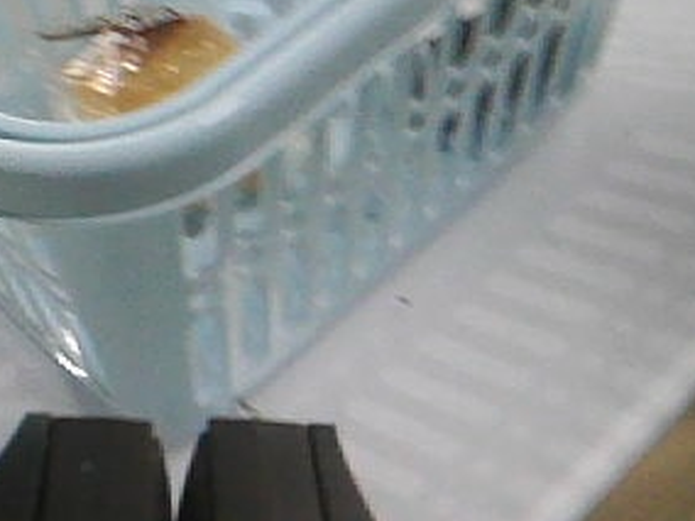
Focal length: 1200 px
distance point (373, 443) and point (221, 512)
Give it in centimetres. approx. 33.6 cm
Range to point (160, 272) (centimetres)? approx. 32.9 cm
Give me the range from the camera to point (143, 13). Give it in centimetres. approx. 47.2 cm
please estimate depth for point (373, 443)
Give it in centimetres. approx. 42.9 cm
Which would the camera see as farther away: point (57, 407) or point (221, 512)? point (57, 407)
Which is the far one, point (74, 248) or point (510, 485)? point (510, 485)
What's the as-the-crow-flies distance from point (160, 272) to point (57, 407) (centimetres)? approx. 13.1 cm
